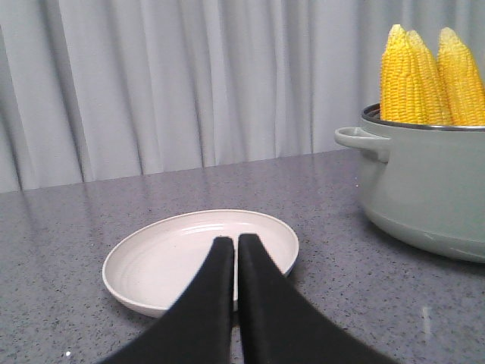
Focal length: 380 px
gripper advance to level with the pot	21.2 cm
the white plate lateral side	Left
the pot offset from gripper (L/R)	Right by 17.3 cm
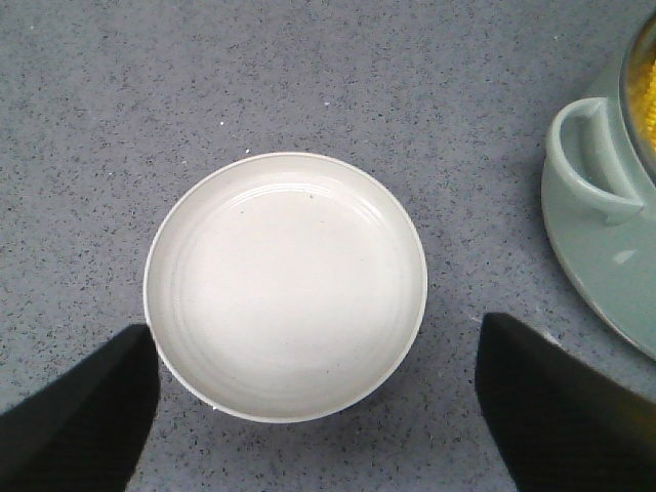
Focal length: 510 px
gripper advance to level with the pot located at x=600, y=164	17.8 cm
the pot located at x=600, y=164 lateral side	Right
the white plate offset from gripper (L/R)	Left by 1.7 cm
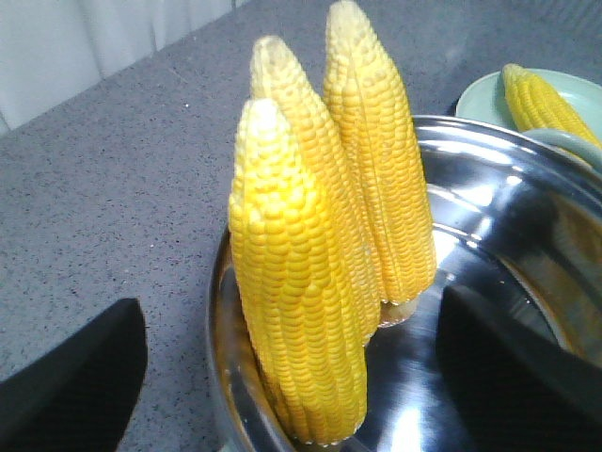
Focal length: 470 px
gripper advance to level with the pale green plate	39.8 cm
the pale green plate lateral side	Right
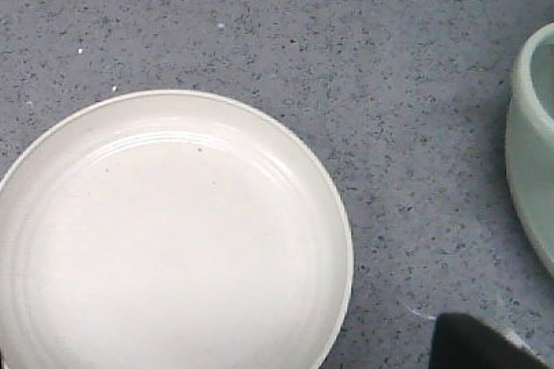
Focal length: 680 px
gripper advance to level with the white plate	22.8 cm
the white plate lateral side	Left
